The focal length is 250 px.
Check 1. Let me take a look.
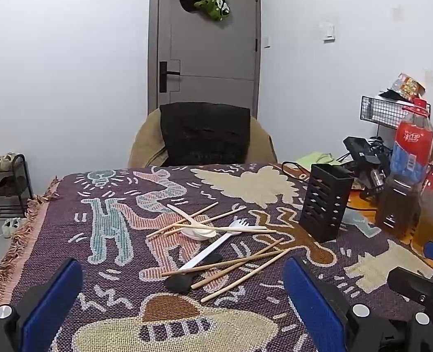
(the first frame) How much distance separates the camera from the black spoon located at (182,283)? About 29.7cm.
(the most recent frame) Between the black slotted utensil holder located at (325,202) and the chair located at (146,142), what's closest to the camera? The black slotted utensil holder.
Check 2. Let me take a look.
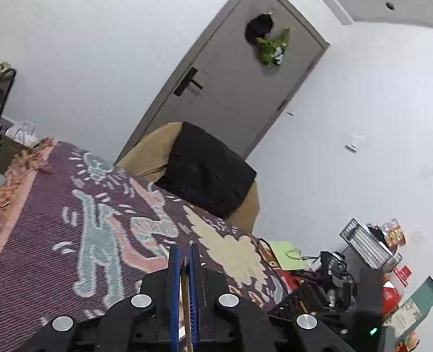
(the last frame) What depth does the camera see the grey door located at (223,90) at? About 181.0cm.
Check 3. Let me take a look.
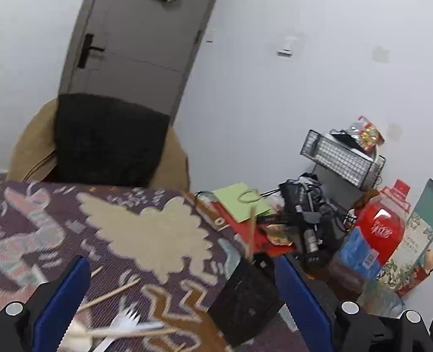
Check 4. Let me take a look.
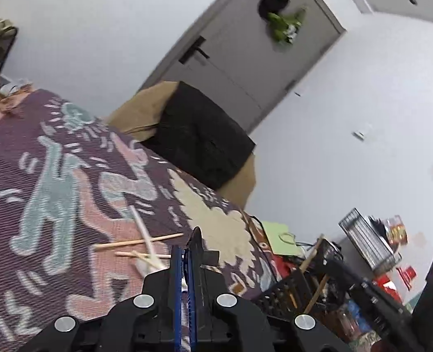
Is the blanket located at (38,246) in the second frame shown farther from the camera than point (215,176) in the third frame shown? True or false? False.
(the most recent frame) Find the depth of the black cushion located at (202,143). About 71.4cm.
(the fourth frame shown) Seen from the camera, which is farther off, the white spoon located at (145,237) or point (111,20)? Point (111,20).
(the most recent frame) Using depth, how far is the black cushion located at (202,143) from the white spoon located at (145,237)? About 41.8cm.
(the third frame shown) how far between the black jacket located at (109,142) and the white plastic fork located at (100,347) About 48.2cm.
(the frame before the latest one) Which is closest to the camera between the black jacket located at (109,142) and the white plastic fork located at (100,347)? The white plastic fork.
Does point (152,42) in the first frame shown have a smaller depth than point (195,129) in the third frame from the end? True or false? False.
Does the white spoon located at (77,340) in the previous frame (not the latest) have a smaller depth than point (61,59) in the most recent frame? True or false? True.
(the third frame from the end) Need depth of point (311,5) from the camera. About 165.0cm.
